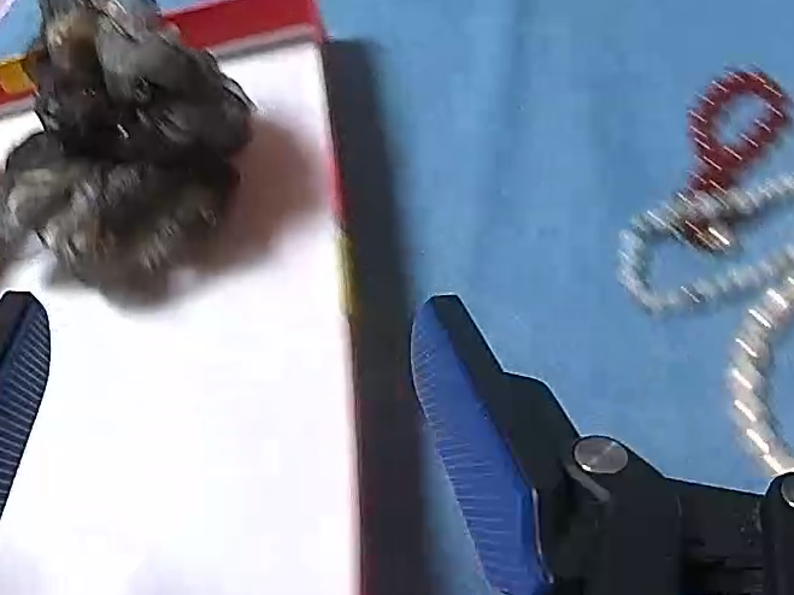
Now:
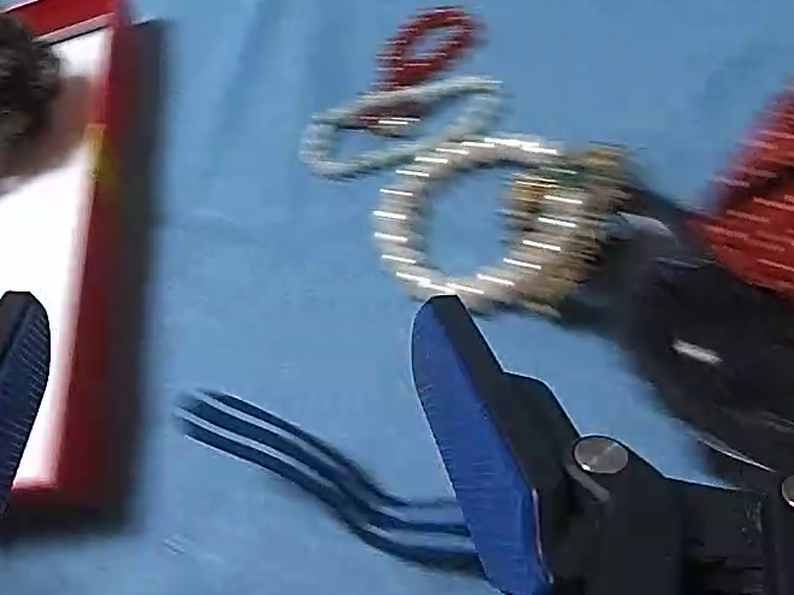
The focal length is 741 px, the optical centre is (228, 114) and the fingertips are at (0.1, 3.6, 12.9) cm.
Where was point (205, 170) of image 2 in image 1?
[479, 282]
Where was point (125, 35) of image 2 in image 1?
[324, 66]
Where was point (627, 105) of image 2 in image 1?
out of view
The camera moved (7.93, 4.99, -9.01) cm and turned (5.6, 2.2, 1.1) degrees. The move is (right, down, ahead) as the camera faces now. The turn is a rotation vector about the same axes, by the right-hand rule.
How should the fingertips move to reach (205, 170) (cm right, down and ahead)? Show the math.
Same point in image 1: (479, 282)
Lens distortion: noticeable, but triangulation still works here
Without the rotation = (479, 282) rotated by (-5.6, -2.2, -1.1) degrees = (458, 353)
Parallax in x = 458 - 205 = 253 px
Pixels from centre = 458 - 228 = 230 px
Depth = (focal length * move right - pixels from centre * move ahead) / parallax = (741 * 7.93 - 230 * (-9.01)) / 253 = (5876.13 - (-2072.3)) / 253 = 7948.43 / 253 = 31.4 cm
Right of the camera = (x - centre x) * depth / focal length = (205 - 228) * 31.4 / 741 = -1.0 cm
Down from the camera = (y - centre y) * depth / focal length = (170 - 114) * 31.4 / 741 = 2.4 cm
Offset = (right, down, depth) - fingertips = (-1.0, 2.4, 31.4) - (0.1, 3.6, 12.9) = (-1.1, -1.2, 18.5) cm
Between the fingers? no
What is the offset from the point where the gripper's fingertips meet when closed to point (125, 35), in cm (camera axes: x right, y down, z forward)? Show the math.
Same point in image 1: (324, 66)
Lens distortion: small
Without the rotation = (324, 66) rotated by (-5.6, -2.2, -1.1) degrees = (295, 137)
Parallax in x = 295 - 125 = 170 px
Pixels from centre = 295 - 228 = 67 px
Depth = (focal length * move right - pixels from centre * move ahead) / parallax = (741 * 7.93 - 67 * (-9.01)) / 170 = (5876.13 - (-603.67)) / 170 = 6479.8 / 170 = 38.1 cm
Right of the camera = (x - centre x) * depth / focal length = (125 - 228) * 38.1 / 741 = -5.3 cm
Down from the camera = (y - centre y) * depth / focal length = (35 - 114) * 38.1 / 741 = -4.1 cm
Offset = (right, down, depth) - fingertips = (-5.3, -4.1, 38.1) - (0.1, 3.6, 12.9) = (-5.4, -7.7, 25.2) cm
Between the fingers? no
